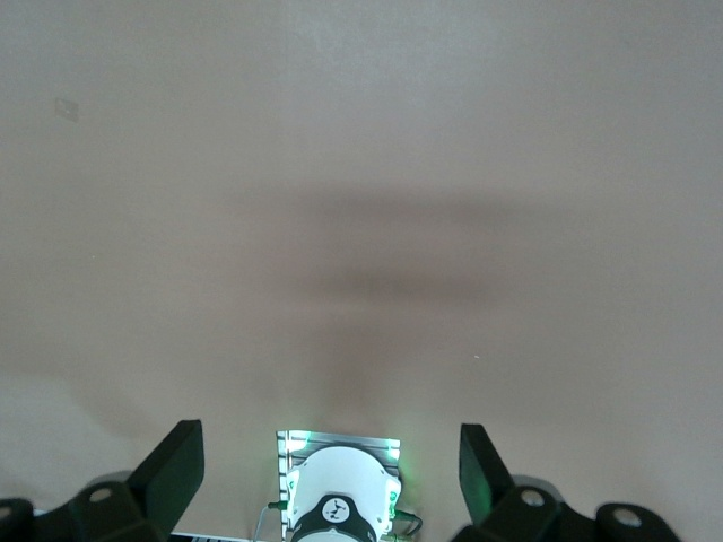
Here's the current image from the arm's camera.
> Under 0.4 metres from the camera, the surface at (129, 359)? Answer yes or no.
no
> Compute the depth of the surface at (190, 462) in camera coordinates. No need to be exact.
0.14 metres
